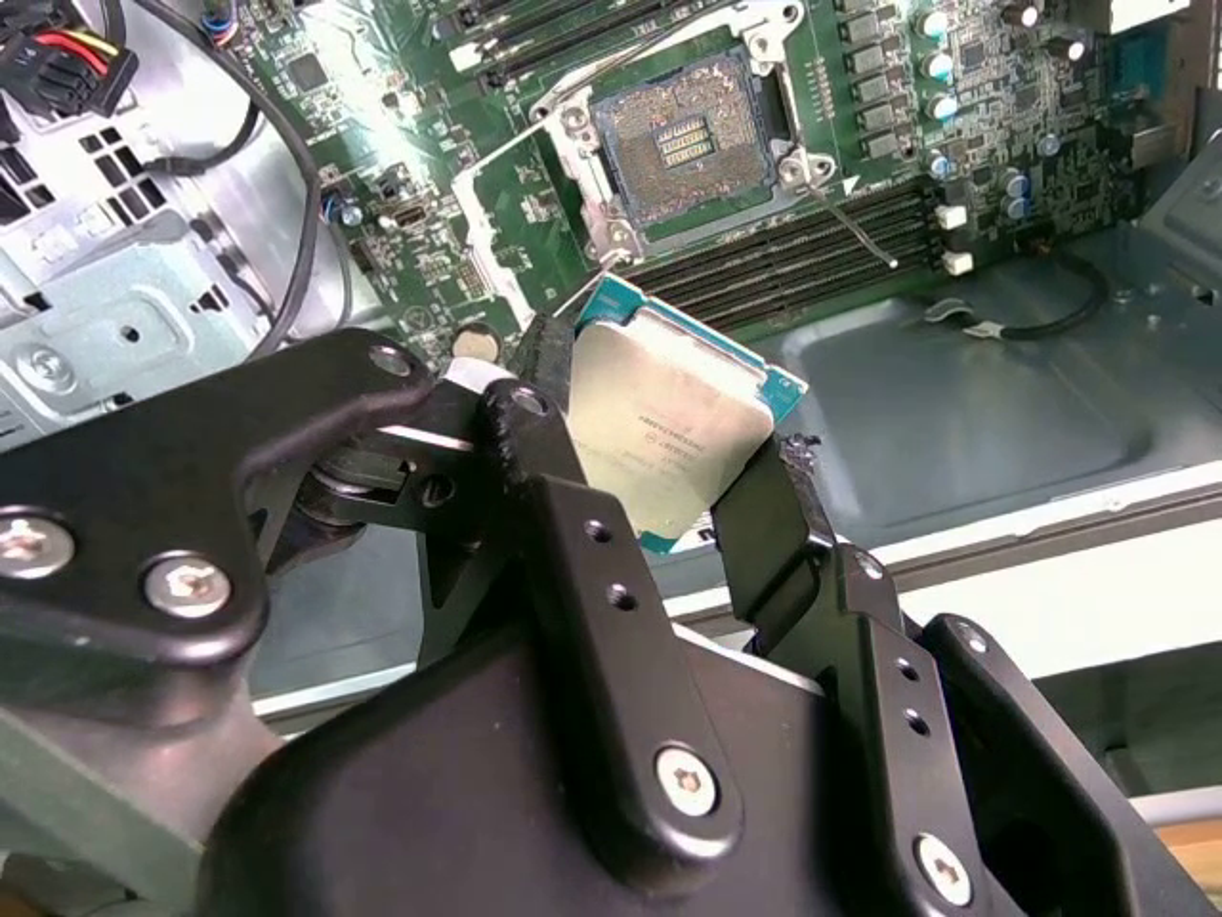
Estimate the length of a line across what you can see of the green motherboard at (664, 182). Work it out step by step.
Physical size ≈ 31.3 cm
Edge pixels: (325, 182), (1140, 182)
Apparent size = 1140 − 325 = 815 px
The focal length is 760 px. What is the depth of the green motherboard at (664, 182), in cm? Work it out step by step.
Distance = focal length × physical size / apparent size = 760 × 31.3 / 815 = 29.2 cm
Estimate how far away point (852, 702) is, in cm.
8.9
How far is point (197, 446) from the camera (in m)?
0.075
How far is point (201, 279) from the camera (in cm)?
23.6
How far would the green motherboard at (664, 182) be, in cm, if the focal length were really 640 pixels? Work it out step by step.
Distance = focal length × physical size / apparent size = 640 × 31.3 / 815 = 24.6 cm
